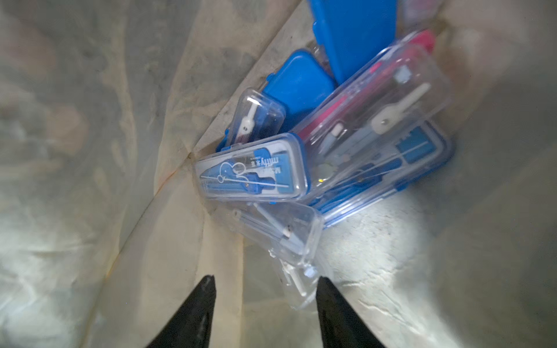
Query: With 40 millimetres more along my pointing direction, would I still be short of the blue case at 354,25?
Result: Yes.
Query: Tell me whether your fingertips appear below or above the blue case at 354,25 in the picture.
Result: Below.
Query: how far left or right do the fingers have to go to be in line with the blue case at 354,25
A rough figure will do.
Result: Right 54 millimetres.
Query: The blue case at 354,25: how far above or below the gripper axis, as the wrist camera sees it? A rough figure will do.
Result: Up 112 millimetres.
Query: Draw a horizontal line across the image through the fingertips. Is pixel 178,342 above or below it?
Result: Below.
